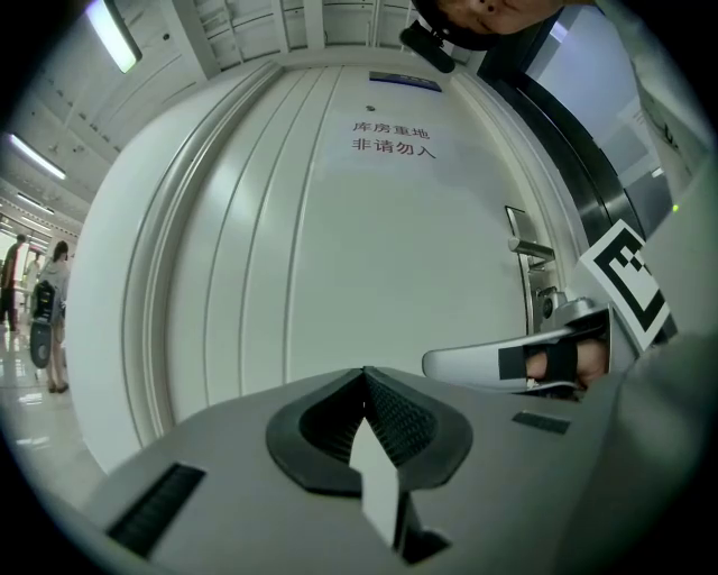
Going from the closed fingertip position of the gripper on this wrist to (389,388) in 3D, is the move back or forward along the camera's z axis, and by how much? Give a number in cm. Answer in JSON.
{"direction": "back", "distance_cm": 3.2}

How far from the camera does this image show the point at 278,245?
0.250 meters

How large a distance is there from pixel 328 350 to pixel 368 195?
0.257 meters

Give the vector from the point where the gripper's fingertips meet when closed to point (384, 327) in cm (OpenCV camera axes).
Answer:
(2.8, 0.4, 12.0)

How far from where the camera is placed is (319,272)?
0.243 meters

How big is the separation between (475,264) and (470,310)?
8.0 cm

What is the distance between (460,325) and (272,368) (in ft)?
0.943

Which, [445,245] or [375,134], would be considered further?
[375,134]

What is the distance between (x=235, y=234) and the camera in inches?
9.89

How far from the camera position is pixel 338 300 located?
236 mm

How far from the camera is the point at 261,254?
0.246 metres

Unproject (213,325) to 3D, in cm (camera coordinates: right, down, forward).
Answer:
(-23.1, 6.3, 22.0)

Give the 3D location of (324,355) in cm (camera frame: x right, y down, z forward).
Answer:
(-4.6, 9.5, 22.0)

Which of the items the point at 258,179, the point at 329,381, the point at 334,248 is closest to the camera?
the point at 329,381

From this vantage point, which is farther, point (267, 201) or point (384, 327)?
point (267, 201)

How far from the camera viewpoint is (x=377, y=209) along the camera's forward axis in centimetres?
26.7

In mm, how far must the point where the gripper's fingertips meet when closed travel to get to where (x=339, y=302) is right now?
133

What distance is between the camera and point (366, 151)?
0.964 ft

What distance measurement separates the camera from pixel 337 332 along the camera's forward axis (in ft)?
0.744

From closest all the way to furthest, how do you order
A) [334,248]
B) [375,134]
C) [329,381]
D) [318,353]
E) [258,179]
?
[329,381] → [318,353] → [334,248] → [258,179] → [375,134]

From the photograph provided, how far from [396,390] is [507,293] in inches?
11.99

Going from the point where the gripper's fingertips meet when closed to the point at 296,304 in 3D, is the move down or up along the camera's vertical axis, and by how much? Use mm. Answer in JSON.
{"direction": "up", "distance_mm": 26}

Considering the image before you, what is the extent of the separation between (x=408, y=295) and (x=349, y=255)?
0.348 feet

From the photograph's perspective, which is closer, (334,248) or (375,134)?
(334,248)

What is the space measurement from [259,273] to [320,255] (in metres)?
0.099

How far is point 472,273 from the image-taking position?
0.825 feet

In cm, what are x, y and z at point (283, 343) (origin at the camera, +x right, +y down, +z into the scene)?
(-10.6, 8.1, 22.1)
